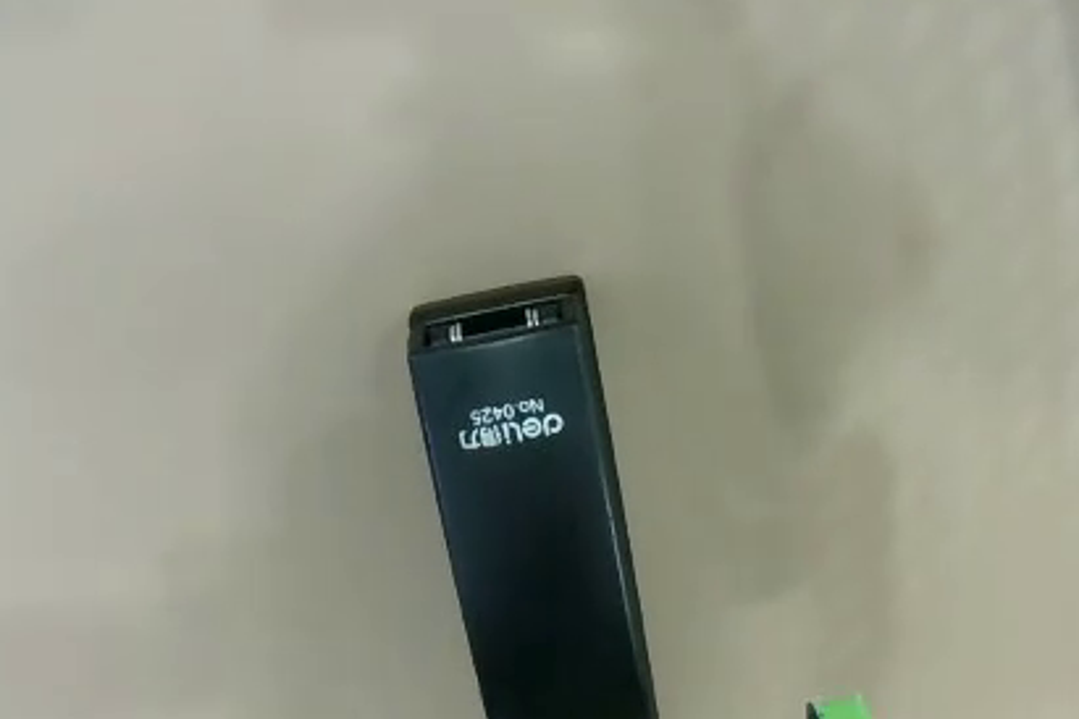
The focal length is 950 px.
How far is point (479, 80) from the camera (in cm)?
16.0
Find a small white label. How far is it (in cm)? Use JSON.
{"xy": [505, 423], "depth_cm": 14.5}
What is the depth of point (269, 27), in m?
0.155
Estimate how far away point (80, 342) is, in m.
0.177
